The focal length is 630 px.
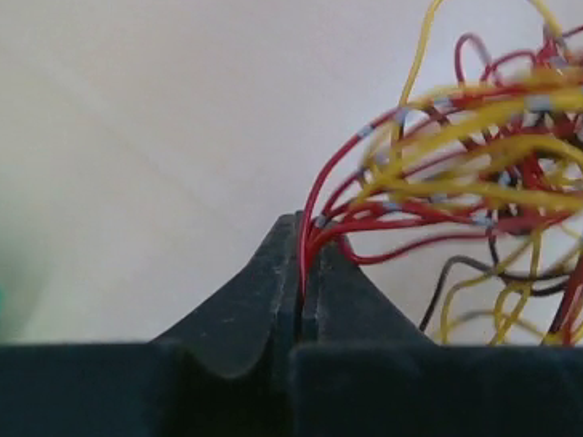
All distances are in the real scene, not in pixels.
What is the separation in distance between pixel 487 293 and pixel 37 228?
17.9 centimetres

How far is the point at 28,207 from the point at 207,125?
0.078 m

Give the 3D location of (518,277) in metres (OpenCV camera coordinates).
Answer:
(0.088, 0.023, 0.240)

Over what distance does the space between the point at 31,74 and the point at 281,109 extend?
107 millimetres

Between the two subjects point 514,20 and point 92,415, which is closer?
point 92,415

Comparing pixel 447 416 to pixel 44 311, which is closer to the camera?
pixel 447 416

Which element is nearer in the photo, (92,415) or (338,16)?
(92,415)

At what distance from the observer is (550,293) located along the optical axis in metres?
0.236

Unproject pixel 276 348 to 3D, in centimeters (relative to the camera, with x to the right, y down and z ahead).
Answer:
(-0.2, 1.5, 7.7)

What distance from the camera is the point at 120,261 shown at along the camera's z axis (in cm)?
25.3

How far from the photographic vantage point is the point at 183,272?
25.1 centimetres

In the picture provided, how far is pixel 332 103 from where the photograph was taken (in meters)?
0.256

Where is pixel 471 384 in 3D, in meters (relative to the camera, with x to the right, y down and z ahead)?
(0.009, 0.009, 0.033)

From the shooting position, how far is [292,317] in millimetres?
89

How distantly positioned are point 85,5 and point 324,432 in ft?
0.901

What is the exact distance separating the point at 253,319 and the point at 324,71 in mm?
187

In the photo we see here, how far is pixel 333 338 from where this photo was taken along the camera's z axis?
80 millimetres

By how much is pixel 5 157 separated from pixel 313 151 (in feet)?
0.412

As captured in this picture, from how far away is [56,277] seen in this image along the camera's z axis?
25.4cm

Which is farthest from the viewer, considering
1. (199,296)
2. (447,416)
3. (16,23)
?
(16,23)

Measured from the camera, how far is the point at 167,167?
25.7 centimetres

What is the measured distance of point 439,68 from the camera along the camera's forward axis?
10.05 inches

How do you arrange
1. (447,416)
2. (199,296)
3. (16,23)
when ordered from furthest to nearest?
(16,23), (199,296), (447,416)
